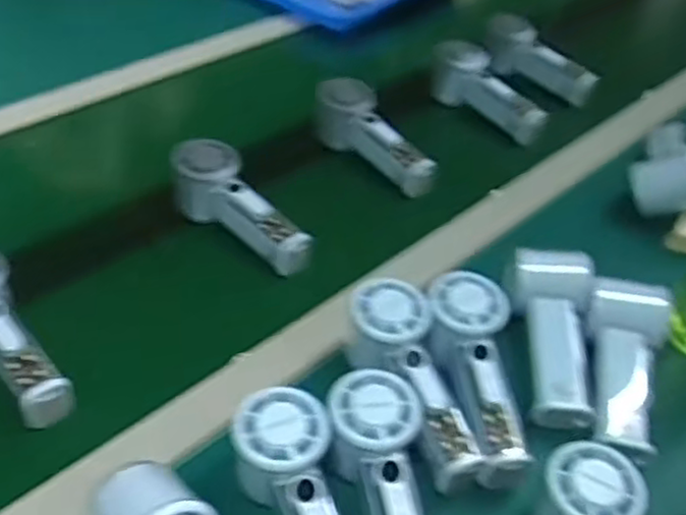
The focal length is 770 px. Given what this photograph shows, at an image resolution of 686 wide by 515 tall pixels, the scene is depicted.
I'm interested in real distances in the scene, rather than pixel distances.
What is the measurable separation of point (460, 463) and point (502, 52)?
0.546 m

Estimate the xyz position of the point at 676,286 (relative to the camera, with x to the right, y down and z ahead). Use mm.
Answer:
(286, 25, 655)

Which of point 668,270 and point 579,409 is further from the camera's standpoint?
point 668,270

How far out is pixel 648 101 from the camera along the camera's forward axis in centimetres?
87.5

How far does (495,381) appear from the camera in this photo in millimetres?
523

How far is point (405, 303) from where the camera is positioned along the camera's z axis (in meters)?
0.548

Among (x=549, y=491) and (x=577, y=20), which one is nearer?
(x=549, y=491)

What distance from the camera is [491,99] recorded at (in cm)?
82.9

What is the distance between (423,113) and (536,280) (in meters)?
0.378

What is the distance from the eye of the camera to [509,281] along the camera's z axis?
0.599m

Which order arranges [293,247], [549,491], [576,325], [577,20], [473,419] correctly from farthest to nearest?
[577,20]
[293,247]
[576,325]
[473,419]
[549,491]

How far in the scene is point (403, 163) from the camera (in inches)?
28.92

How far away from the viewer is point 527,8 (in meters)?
1.273

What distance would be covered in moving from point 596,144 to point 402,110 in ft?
0.755

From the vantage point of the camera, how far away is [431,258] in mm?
689

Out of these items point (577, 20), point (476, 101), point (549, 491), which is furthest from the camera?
point (577, 20)

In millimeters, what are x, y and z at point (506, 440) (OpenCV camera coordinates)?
(108, 121, 504)

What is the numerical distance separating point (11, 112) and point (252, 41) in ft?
0.988

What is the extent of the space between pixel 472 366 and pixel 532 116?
14.62 inches

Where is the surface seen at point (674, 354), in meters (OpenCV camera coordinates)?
(0.279, 0.082, 0.642)

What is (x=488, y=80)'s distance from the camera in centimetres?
82.7

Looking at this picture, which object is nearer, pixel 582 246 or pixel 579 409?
pixel 579 409

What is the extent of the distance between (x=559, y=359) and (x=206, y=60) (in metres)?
0.602
